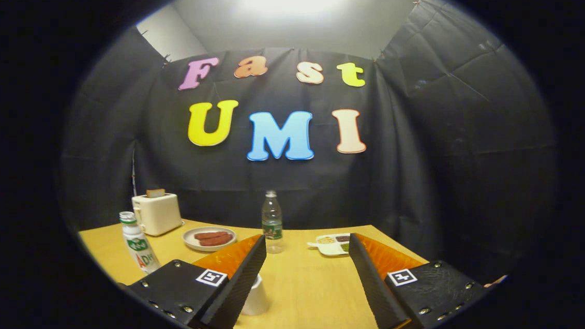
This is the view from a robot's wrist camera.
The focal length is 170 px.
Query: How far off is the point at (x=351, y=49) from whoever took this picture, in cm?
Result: 103.6 cm
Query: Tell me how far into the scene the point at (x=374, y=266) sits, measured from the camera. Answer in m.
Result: 0.076 m
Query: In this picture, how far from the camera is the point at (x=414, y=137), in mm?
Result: 762 mm
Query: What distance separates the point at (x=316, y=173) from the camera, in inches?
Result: 33.9 in
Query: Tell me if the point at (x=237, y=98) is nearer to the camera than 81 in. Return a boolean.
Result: true
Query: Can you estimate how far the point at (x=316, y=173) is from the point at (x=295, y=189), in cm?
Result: 14.1 cm
